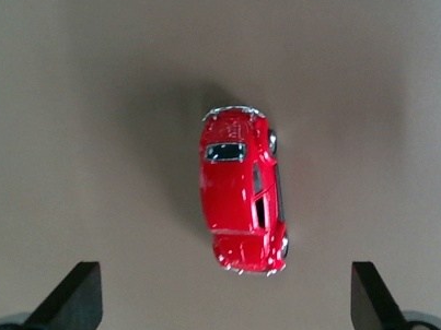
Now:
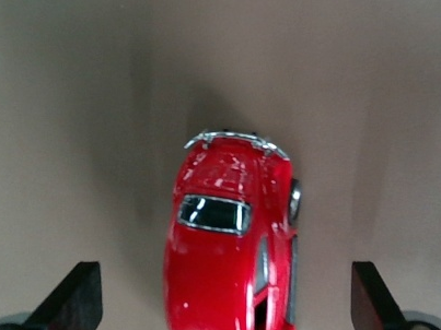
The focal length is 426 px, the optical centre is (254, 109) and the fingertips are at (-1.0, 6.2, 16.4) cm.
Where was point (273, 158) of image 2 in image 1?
[256, 117]
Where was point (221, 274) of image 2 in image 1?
[233, 184]
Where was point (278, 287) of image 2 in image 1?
[269, 193]
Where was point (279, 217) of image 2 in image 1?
[263, 151]
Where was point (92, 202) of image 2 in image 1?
[143, 168]
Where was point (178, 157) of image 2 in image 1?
[199, 127]
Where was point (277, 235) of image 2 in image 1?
[264, 161]
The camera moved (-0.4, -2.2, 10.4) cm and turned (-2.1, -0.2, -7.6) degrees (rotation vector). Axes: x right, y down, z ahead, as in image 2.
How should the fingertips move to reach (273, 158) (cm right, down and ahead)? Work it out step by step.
In image 1: (256, 117)
Lens distortion: small
With the camera's turn undone = (256, 117) rotated by (2.1, 0.2, 7.6) degrees = (257, 102)
Shift in y = 102 - 158 = -56 px
Pixels from centre = 102 - 109 = -7 px
Depth = (focal length · move down - pixels from centre · move ahead) / shift = (426 · (-2.2) - (-7) · 10.4) / (-56) = (-937.2 - (-72.8)) / (-56) = -864.4 / (-56) = 15.4 cm
Right of the camera = (x - centre x) · depth / focal length = (273 - 254) · 15.4 / 426 = 0.7 cm
Down from the camera = (y - centre y) · depth / focal length = (158 - 109) · 15.4 / 426 = 1.8 cm
Offset = (right, down, depth) - fingertips = (0.7, 1.8, 15.4) - (-1.0, 6.2, 16.4) = (1.7, -4.4, -1.0) cm
Is that point where the fingertips would close? no
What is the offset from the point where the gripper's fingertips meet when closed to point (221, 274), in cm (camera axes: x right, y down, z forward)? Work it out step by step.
In image 1: (233, 184)
Lens distortion: small
With the camera's turn undone = (233, 184) rotated by (2.1, 0.2, 7.6) degrees = (226, 165)
Shift in y = 165 - 274 = -109 px
Pixels from centre = 165 - 109 = 56 px
Depth = (focal length · move down - pixels from centre · move ahead) / shift = (426 · (-2.2) - 56 · 10.4) / (-109) = (-937.2 - 582.4) / (-109) = -1519.6 / (-109) = 13.9 cm
Right of the camera = (x - centre x) · depth / focal length = (221 - 254) · 13.9 / 426 = -1.1 cm
Down from the camera = (y - centre y) · depth / focal length = (274 - 109) · 13.9 / 426 = 5.4 cm
Offset = (right, down, depth) - fingertips = (-1.1, 5.4, 13.9) - (-1.0, 6.2, 16.4) = (-0.1, -0.8, -2.5) cm
Is that point where the fingertips would close? maybe
